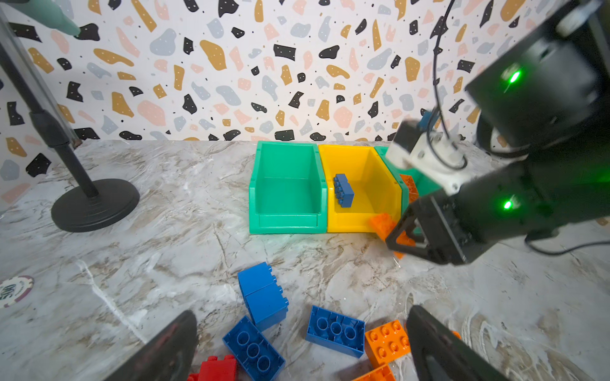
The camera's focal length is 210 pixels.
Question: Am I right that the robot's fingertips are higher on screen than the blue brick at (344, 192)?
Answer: No

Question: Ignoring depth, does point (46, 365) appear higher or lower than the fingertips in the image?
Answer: Lower

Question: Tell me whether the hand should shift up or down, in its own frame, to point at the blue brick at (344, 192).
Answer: Down

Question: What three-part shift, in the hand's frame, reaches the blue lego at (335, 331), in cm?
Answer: Right: 4.0 cm, then down: 15.2 cm, then forward: 9.3 cm

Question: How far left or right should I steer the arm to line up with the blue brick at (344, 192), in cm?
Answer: Right: 8.0 cm

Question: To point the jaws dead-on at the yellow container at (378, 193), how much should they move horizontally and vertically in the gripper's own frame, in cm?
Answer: Right: 14.5 cm, then down: 8.7 cm

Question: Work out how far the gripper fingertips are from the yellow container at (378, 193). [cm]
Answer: ~34.5 cm

